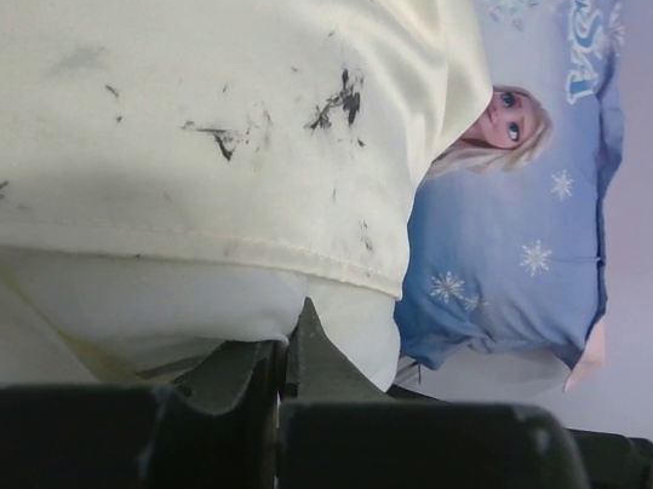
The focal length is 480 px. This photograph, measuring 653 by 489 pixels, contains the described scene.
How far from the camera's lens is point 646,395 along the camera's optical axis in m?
0.657

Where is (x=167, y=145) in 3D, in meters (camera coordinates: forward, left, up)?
(0.104, 0.035, 0.022)

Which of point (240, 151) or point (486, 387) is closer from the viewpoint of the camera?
point (240, 151)

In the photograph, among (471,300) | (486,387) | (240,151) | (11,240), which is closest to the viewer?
(11,240)

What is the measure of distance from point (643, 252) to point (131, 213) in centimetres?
72.1

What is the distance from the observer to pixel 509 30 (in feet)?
1.726

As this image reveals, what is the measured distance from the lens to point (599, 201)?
1.981 ft

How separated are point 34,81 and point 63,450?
9.1 centimetres

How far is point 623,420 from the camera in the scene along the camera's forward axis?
0.674 meters

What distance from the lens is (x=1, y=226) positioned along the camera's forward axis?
0.092 meters

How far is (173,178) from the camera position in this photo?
0.104 meters

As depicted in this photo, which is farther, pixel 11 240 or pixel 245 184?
pixel 245 184

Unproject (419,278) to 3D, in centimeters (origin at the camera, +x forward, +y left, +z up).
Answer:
(56.6, -11.0, -4.1)

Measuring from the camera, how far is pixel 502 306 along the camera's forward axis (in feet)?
1.910

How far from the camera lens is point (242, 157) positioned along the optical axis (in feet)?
0.375

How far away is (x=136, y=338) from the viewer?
105 millimetres

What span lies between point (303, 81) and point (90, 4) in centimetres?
5.5

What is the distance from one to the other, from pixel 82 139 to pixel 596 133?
0.641 meters

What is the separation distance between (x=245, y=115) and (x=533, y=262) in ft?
1.716

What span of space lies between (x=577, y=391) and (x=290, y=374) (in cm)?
75.3

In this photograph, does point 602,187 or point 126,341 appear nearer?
point 126,341

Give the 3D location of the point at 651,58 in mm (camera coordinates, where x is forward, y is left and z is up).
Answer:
(629, -422, 242)

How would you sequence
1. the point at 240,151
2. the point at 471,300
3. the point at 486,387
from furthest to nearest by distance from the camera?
the point at 486,387
the point at 471,300
the point at 240,151
